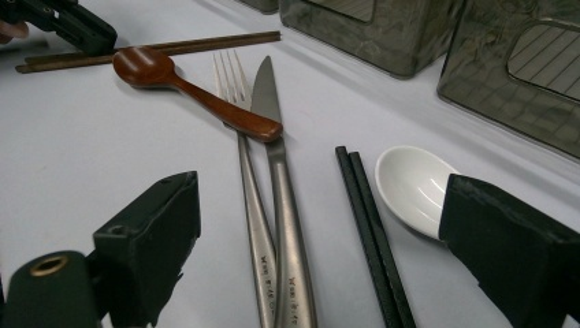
The actual distance between the wooden spoon located at <144, 67> and pixel <464, 71> is close to 22.7 cm.
Looking at the wooden spoon located at <144, 67> and the steel fork located at <249, 205>, the camera sits closer to the steel fork.
From the lens, pixel <151, 64> is about 23.4 cm away.
